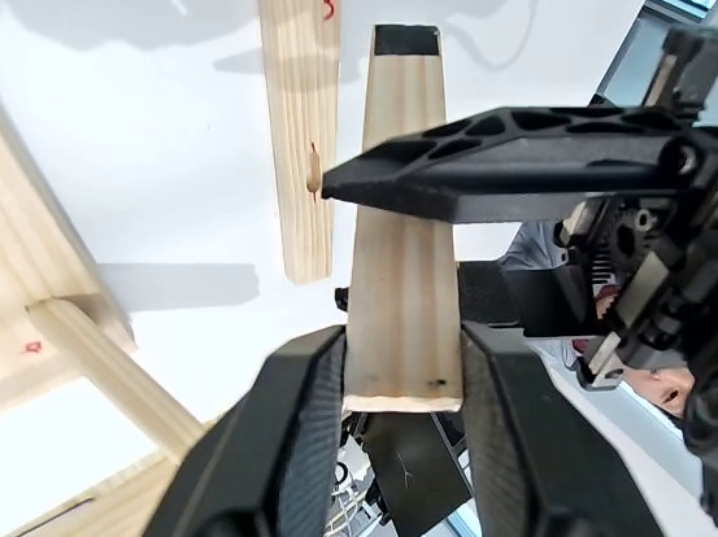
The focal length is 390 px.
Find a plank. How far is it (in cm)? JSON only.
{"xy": [297, 3], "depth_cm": 18.7}
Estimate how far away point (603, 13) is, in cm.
40.2
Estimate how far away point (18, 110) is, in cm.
15.6
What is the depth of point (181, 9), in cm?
17.1
